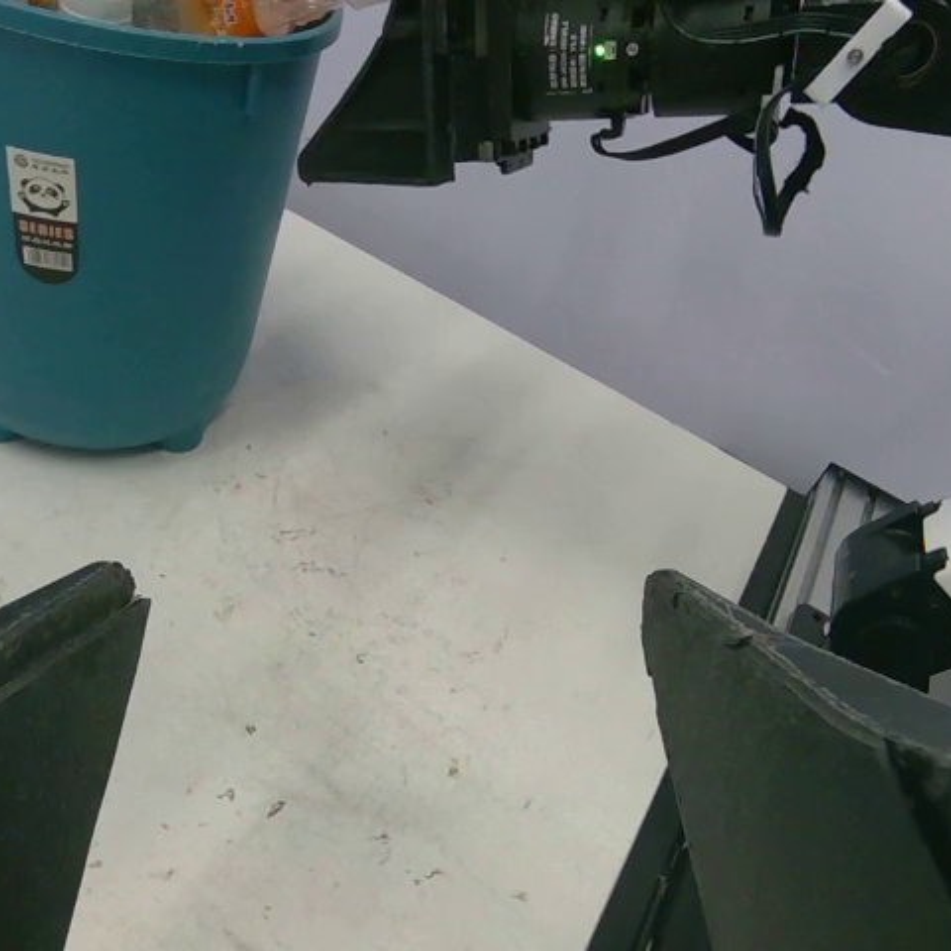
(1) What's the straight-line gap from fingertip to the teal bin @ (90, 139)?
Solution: Estimated at 32.3 centimetres.
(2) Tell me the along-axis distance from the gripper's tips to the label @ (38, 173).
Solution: Still 27.9 centimetres.
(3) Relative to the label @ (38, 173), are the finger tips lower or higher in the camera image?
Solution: The finger tips are lower in the camera image.
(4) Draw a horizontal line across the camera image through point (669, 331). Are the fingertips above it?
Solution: No.
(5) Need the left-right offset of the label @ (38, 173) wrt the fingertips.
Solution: Roughly 17.3 centimetres left.
